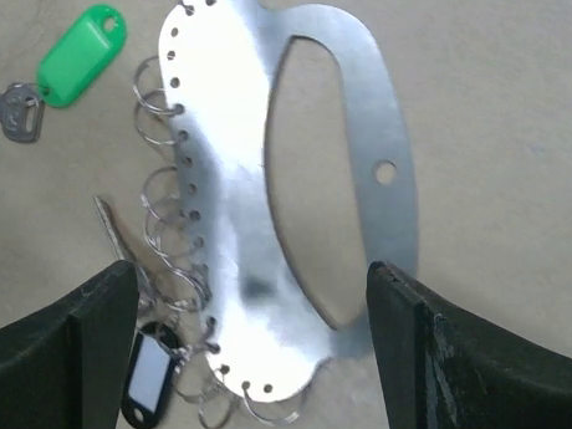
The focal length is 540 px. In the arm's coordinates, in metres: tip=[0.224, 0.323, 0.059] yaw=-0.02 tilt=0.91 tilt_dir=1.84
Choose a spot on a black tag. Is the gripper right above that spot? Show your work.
Black tag: at (149, 376)
Spot straight below the gripper: (300, 253)
Gap right in the image: about -0.062 m
Gap up in the image: about -0.052 m
Image right, in the arm's axes = (cos(yaw), sin(yaw)) = (cos(-0.02), sin(-0.02)) = (1.000, -0.020)
Image up, in the arm's axes = (-sin(yaw), cos(yaw)) = (0.020, 1.000)
Move = gap right * image right + gap up * image up = -0.062 * (1.000, -0.020) + (-0.052) * (0.020, 1.000) = (-0.063, -0.051) m
Goal = tip + move = (0.224, 0.323) + (-0.063, -0.051) = (0.161, 0.272) m
Length of the move = sqrt((-0.063)^2 + (-0.051)^2) = 0.081 m
Lined up (within 0.02 m)? 0.081 >= 0.02, so no
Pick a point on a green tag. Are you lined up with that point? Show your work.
Green tag: at (87, 46)
Spot straight below the gripper: (300, 253)
Gap right in the image: about -0.087 m
Gap up in the image: about 0.080 m
Image right, in the arm's axes = (cos(yaw), sin(yaw)) = (cos(-0.02), sin(-0.02)) = (1.000, -0.020)
Image up, in the arm's axes = (-sin(yaw), cos(yaw)) = (0.020, 1.000)
Move = gap right * image right + gap up * image up = -0.087 * (1.000, -0.020) + 0.080 * (0.020, 1.000) = (-0.085, 0.082) m
Goal = tip + move = (0.224, 0.323) + (-0.085, 0.082) = (0.139, 0.405) m
Length of the move = sqrt((-0.085)^2 + 0.082^2) = 0.118 m
Lined up (within 0.02 m)? 0.118 >= 0.02, so no
